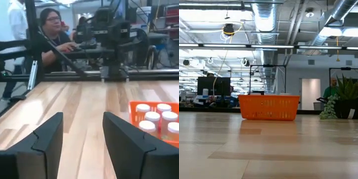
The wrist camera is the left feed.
(1) Which of the table seen at (77, 109) and the point at (20, 18) is at the greater distance from the camera?
Solution: the point at (20, 18)
(2) distance camera the point at (36, 68)
A rough figure will do.
Solution: 74 centimeters
(3) I'm trying to figure out if the point at (143, 125) or the point at (13, 25) is closer to the camera. Which?
Solution: the point at (143, 125)
(4) From the camera's point of view, is the point at (137, 153) or the point at (168, 9) farther away?
Solution: the point at (168, 9)
(5) Distance of the point at (178, 30) from the lens? A rough figure will do.
Solution: 398 centimeters
